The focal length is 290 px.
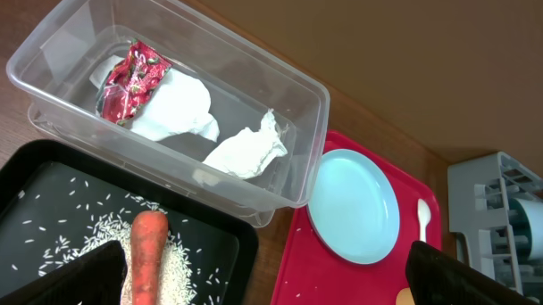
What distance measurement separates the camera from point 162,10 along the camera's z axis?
0.36 metres

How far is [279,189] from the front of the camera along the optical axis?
0.42 metres

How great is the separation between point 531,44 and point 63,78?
61.6 centimetres

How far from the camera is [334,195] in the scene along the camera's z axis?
471mm

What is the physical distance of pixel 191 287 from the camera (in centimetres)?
33.0

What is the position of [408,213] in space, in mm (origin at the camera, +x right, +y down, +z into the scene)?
(252, 113, 533)

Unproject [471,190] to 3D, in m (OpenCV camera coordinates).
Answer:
(0.395, 0.075, 0.572)

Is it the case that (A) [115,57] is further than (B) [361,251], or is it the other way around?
(B) [361,251]

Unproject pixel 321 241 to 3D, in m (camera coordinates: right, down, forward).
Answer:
(0.075, 0.132, 0.431)

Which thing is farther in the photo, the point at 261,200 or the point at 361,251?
the point at 361,251

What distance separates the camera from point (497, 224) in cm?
50.2

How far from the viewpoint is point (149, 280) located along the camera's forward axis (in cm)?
29.1

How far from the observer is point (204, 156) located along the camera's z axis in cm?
39.9

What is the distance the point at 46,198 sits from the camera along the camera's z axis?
0.30 m

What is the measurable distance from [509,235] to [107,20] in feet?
2.27

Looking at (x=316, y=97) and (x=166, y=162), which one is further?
(x=316, y=97)

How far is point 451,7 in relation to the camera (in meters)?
0.40

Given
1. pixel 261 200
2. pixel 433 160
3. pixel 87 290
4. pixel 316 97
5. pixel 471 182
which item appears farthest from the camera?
pixel 433 160

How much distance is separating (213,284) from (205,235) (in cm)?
5.8

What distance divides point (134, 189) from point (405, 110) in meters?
0.50

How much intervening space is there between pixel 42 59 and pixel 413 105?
0.57 m

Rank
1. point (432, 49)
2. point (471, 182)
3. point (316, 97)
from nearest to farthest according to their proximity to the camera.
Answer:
point (316, 97) < point (432, 49) < point (471, 182)

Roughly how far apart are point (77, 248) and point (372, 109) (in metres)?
0.54
